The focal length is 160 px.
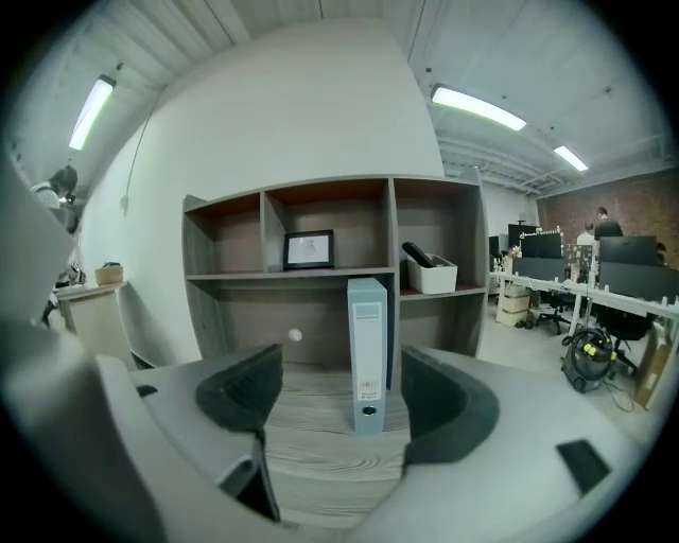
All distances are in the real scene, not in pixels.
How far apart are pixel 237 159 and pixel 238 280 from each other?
0.460m

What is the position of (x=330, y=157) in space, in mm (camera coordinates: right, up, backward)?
(-30, 368, -462)

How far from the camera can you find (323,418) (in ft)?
0.968

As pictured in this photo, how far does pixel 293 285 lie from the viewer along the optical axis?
1.608 feet

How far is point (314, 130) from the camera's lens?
0.455m

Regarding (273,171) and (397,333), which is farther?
(273,171)

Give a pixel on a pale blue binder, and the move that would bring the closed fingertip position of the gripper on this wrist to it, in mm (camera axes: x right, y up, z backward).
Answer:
(368, 355), offset (53, -83, -126)

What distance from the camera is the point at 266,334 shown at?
516mm

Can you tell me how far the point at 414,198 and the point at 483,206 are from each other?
0.644ft

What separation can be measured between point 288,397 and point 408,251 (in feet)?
1.633

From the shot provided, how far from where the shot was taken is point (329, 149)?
1.507 ft

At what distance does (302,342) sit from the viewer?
19.96 inches

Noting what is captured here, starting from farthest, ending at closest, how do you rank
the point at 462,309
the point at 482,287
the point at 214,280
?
the point at 214,280
the point at 462,309
the point at 482,287

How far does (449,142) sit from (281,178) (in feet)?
8.613

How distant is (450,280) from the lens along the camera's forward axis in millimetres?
327

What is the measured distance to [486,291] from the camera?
1.067 ft

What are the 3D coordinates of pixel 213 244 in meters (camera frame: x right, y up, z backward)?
(-0.464, 0.093, -0.499)

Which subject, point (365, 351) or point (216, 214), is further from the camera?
point (216, 214)
